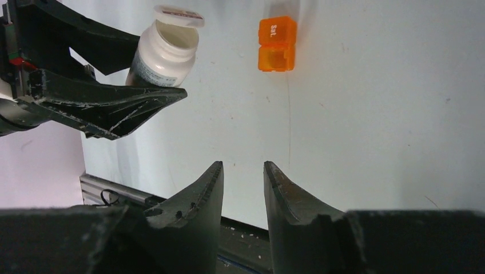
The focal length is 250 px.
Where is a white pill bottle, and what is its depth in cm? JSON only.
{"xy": [164, 60], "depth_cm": 20.2}
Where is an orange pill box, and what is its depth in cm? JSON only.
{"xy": [277, 33], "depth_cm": 27.2}
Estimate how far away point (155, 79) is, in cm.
21.9
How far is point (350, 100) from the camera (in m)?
0.258
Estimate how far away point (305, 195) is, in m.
0.092
